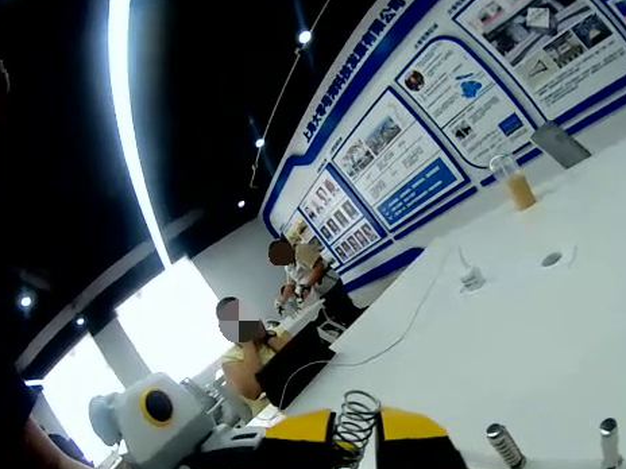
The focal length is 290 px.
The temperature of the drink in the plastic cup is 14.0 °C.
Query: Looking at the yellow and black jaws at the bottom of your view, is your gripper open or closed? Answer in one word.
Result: Closed
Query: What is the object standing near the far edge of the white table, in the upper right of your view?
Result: It is a clear plastic cup with a light brown drink in it.
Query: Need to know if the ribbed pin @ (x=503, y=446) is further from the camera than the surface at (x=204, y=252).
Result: No.
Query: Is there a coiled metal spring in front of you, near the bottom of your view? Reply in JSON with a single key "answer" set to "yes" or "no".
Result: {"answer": "yes"}
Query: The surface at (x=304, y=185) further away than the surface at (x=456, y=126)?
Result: Yes.
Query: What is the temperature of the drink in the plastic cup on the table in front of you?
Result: The drink in the plastic cup is at 14.0 °C.
